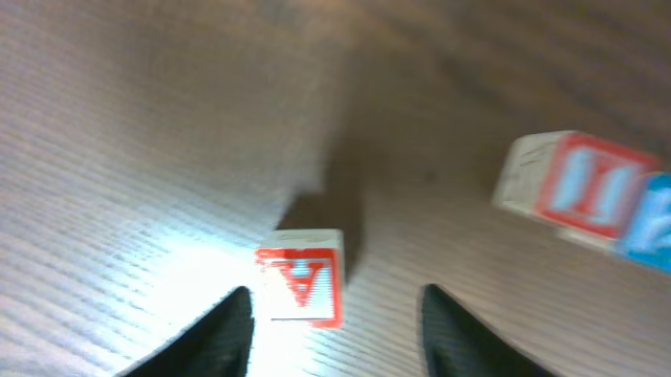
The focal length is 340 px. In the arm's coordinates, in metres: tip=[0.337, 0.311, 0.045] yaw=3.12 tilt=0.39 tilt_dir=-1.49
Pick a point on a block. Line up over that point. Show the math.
Block: pixel (299, 254)
Spot straight below the gripper: (335, 284)
Gap right in the image ≈ -0.012 m
Gap up in the image ≈ 0.011 m
Image right, in the arm's axes = (cos(yaw), sin(yaw)) = (cos(3.12), sin(3.12)) = (-1.000, 0.022)
Image up, in the arm's axes = (-sin(yaw), cos(yaw)) = (-0.022, -1.000)
Move = gap right × image right + gap up × image up = -0.012 × (-1.000, 0.022) + 0.011 × (-0.022, -1.000) = (0.012, -0.011) m
Goal = tip + move = (0.337, 0.311) + (0.012, -0.011) = (0.349, 0.300) m
Distance to move = √(0.012² + (-0.011)²) = 0.016 m
Lined up to begin with (within 0.02 m)? 0.016 < 0.02, so yes
